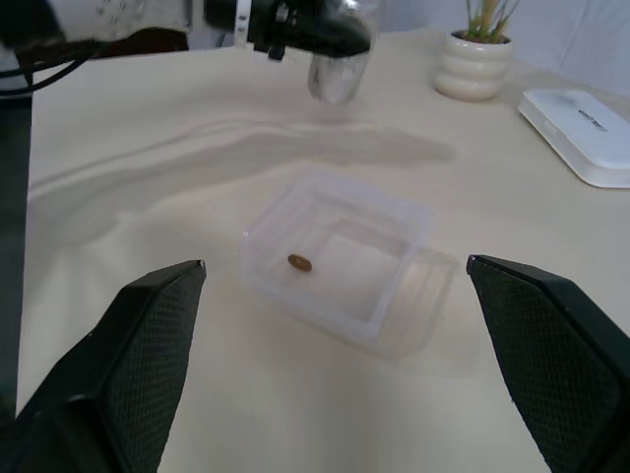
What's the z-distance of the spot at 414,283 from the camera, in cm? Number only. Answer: 28.8
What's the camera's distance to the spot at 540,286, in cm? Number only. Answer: 7.4
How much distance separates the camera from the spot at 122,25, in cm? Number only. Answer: 26.3
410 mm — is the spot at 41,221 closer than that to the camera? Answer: yep
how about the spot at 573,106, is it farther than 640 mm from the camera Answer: nope
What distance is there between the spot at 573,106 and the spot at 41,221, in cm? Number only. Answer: 61.6
